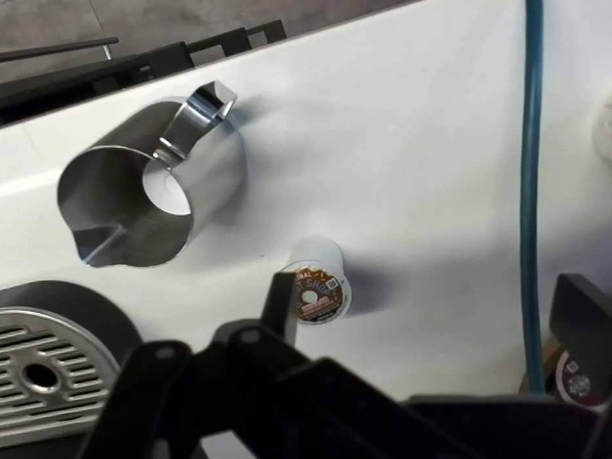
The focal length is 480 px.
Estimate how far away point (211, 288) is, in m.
0.349
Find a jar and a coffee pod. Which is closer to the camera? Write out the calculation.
Jar: at (216, 166), depth ≈ 25.8 cm
Coffee pod: at (319, 296), depth ≈ 29.3 cm
Depths: 25.8 < 29.3
Closer to the camera: jar
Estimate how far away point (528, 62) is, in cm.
24.1
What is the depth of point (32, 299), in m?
0.327
